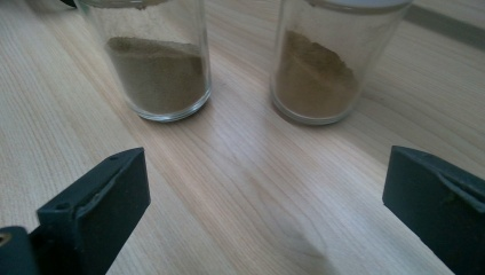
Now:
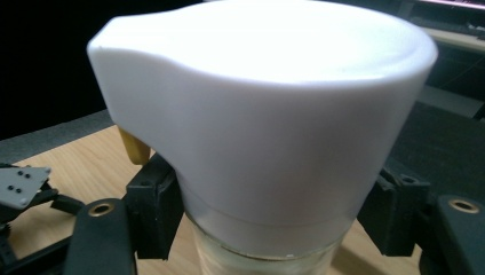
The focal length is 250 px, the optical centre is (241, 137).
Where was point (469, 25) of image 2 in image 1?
out of view
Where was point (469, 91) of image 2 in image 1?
out of view
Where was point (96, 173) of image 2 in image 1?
out of view
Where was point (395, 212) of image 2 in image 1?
out of view
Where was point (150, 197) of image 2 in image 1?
moved
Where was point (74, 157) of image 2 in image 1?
out of view
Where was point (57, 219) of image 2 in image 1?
out of view
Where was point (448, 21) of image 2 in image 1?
out of view
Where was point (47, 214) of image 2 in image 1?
out of view
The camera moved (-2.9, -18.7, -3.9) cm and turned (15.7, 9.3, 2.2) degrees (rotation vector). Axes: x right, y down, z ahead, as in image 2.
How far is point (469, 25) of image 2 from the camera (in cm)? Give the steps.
Same point in image 1: out of view, so can't triangulate
Depth by eye ≈ 126.5 cm
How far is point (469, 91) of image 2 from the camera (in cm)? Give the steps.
Same point in image 1: out of view, so can't triangulate
Depth by eye ≈ 141.7 cm
